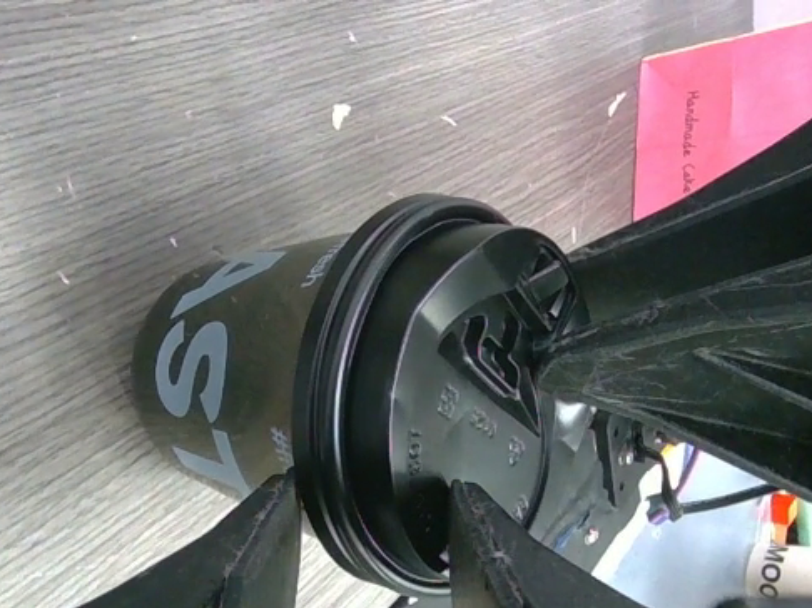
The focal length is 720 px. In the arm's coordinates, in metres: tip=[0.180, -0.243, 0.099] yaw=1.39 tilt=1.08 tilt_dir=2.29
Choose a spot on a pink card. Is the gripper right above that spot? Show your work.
Pink card: pixel (761, 102)
Spot straight below the gripper: (227, 463)
Gap right in the image ≈ 0.338 m
Gap up in the image ≈ 0.157 m
Image right, in the arm's axes = (cos(yaw), sin(yaw)) = (cos(1.39), sin(1.39)) = (0.180, 0.984)
Image up, in the arm's axes = (-sin(yaw), cos(yaw)) = (-0.984, 0.180)
Move = gap right × image right + gap up × image up = 0.338 × (0.180, 0.984) + 0.157 × (-0.984, 0.180) = (-0.094, 0.361) m
New position = tip + move = (0.180, -0.243) + (-0.094, 0.361) = (0.086, 0.118) m
Length of the move = √((-0.094)² + 0.361²) = 0.373 m
Lined up (within 0.02 m)? 0.373 ≥ 0.02, so no
